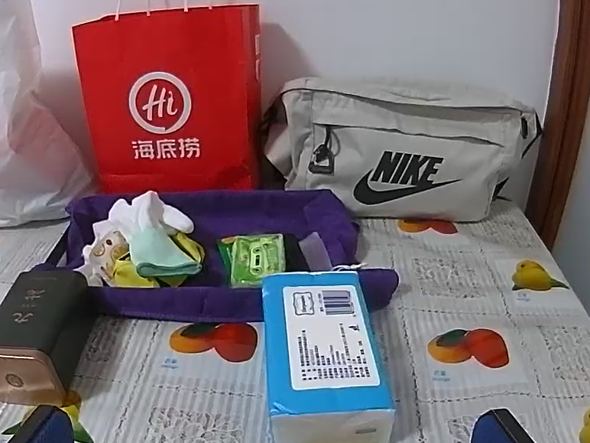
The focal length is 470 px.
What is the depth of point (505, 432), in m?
0.093
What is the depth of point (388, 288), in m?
0.473
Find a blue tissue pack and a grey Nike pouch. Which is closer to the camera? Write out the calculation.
Blue tissue pack: at (325, 352), depth ≈ 35.2 cm
Grey Nike pouch: at (406, 161), depth ≈ 57.8 cm
Depths: 35.2 < 57.8
Closer: blue tissue pack
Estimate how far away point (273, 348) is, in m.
0.360
